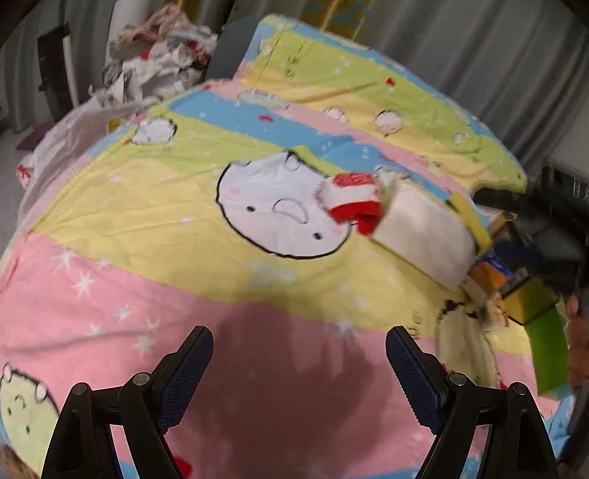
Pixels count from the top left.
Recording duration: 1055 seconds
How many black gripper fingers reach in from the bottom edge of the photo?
Two
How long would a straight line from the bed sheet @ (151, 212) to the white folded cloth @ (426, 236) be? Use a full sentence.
The actual distance between the bed sheet @ (151, 212) and the white folded cloth @ (426, 236) is close to 10.1 in.
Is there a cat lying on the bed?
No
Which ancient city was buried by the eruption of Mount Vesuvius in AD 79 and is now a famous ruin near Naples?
Pompeii
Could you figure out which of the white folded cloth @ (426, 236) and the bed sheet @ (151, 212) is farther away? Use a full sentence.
Of the white folded cloth @ (426, 236) and the bed sheet @ (151, 212), the camera is farther from the white folded cloth.
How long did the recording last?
The recording lasted 1055 seconds.
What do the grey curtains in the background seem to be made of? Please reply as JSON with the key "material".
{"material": "fabric"}
